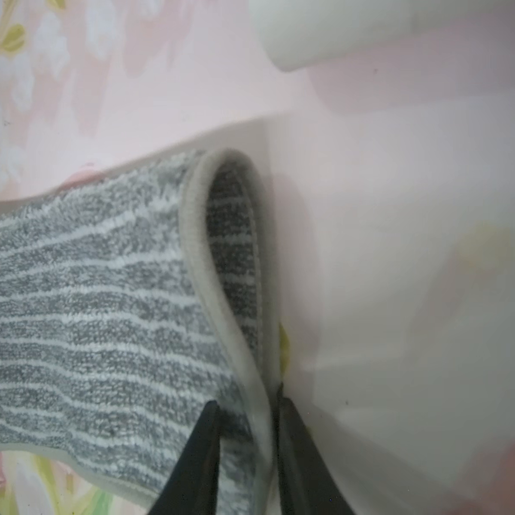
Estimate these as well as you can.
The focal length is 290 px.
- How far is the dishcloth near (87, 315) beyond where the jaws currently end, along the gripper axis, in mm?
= 37
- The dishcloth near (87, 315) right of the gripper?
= nope
